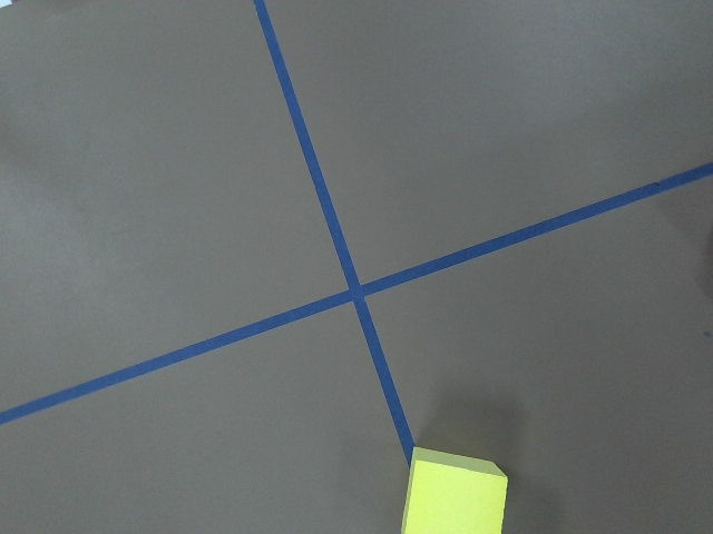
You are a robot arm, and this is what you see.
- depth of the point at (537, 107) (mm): 454
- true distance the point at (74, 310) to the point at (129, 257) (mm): 68
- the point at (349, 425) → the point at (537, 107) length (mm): 318
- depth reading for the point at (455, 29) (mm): 475
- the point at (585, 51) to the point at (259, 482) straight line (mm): 466
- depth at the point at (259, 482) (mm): 421
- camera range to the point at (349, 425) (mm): 422
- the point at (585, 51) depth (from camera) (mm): 459
